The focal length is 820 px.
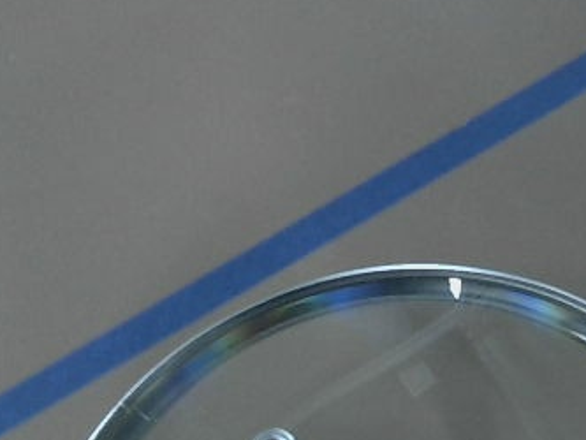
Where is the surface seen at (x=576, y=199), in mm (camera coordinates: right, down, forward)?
(82, -6, 230)

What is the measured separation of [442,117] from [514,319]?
0.206 feet

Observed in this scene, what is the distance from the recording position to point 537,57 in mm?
237

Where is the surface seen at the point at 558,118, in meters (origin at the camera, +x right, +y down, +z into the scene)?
(0.078, -0.030, 0.234)

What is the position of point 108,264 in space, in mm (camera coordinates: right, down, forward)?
(-52, 13, 238)

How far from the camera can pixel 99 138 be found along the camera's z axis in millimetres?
243

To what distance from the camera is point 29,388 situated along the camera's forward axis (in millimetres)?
235

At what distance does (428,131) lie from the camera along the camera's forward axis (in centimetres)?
23.6

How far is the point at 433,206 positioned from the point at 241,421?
0.264 ft

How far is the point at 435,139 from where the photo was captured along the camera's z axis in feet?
0.774

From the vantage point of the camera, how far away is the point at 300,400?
0.223m

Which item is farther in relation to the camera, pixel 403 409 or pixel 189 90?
pixel 189 90

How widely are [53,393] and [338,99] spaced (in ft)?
0.378

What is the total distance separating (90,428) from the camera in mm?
233

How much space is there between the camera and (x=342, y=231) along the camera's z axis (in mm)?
234

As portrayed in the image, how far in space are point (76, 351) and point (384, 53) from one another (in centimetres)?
12.2

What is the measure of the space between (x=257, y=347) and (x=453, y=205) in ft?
0.225

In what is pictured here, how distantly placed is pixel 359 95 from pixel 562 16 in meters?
0.065

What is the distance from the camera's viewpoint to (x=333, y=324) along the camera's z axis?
0.224m
